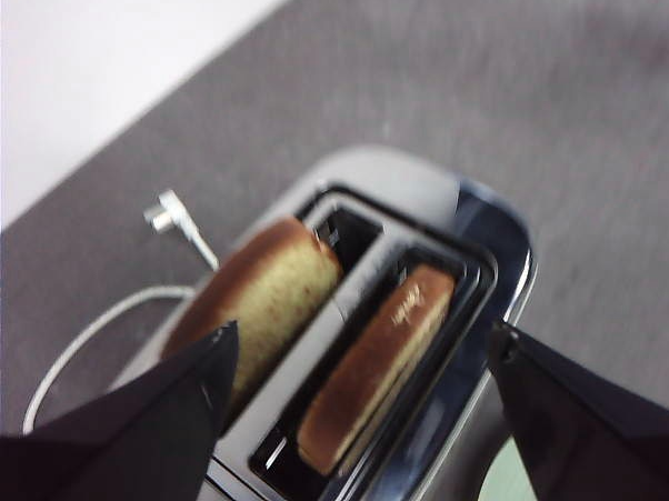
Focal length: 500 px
Question: Is the separation between the bread at column 373, row 368 and the tool tip below 7.6 cm? True or false?
Answer: false

